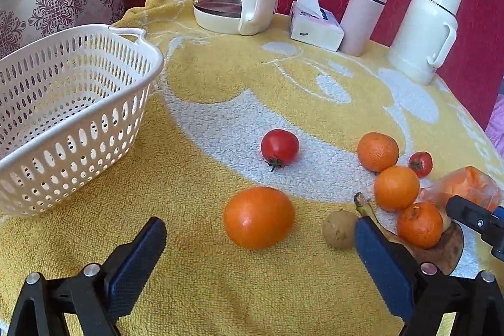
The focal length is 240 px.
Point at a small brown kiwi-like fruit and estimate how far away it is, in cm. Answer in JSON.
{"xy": [337, 229], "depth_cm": 13.9}
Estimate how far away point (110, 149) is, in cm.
12.3
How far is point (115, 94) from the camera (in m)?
0.095
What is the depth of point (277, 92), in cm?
26.2
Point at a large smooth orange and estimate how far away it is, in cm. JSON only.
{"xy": [259, 216], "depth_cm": 12.4}
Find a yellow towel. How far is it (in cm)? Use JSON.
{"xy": [287, 319], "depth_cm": 11.0}
